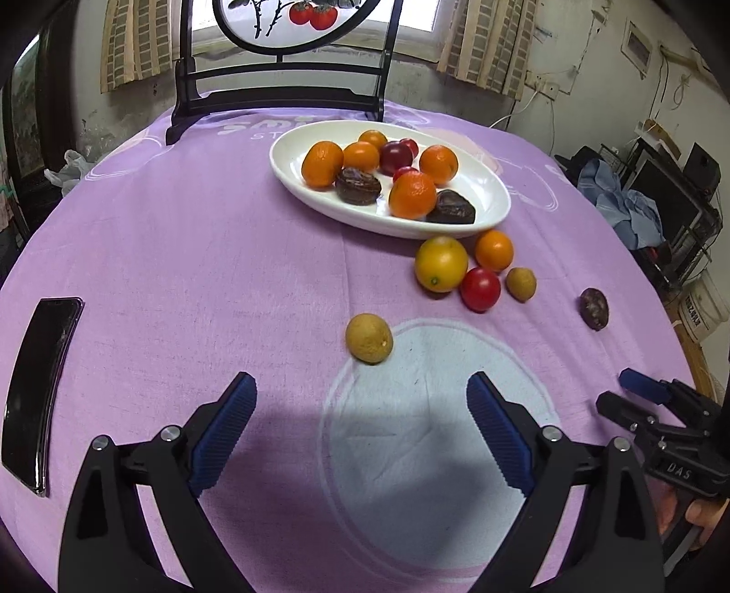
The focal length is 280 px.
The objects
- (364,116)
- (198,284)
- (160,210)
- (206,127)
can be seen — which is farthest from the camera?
(364,116)

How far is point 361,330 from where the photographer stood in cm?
14.8

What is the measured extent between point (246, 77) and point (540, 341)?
1.188 m

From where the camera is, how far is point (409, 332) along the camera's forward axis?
0.175 metres

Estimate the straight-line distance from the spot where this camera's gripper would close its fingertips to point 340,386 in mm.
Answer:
24

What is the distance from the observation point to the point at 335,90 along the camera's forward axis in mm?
369

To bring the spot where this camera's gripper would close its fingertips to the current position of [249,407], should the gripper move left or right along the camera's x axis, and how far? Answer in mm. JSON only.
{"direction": "left", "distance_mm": 46}

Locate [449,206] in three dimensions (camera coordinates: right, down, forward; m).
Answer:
(0.076, -0.081, 0.222)

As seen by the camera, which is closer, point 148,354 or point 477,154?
point 148,354

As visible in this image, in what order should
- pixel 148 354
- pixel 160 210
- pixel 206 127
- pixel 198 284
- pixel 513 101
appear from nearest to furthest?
pixel 148 354
pixel 198 284
pixel 160 210
pixel 206 127
pixel 513 101

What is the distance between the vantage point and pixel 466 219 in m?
0.219

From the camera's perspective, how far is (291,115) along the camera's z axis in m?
0.396

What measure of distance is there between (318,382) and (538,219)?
0.330m

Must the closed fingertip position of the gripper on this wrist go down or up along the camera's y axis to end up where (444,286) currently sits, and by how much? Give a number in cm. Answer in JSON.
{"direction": "up", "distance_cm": 4.4}

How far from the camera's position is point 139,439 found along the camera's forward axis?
4.08 inches

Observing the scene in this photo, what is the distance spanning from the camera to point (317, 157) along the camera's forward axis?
222 mm

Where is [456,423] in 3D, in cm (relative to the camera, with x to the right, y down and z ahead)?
(5.4, 7.0, 14.2)

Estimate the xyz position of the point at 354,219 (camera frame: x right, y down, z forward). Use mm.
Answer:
(-5, -58, 193)

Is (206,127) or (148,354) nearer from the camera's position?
(148,354)

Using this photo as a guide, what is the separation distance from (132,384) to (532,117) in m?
1.461

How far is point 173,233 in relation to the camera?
19.7cm

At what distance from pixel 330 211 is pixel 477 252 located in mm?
125

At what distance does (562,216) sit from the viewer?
321 mm

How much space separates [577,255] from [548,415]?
232 mm

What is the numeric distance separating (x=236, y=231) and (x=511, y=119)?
1.254m

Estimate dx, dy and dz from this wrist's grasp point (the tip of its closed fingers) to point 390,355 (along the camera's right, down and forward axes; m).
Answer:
(0.018, -0.002, 0.033)

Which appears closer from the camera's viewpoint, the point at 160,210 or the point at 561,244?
the point at 160,210
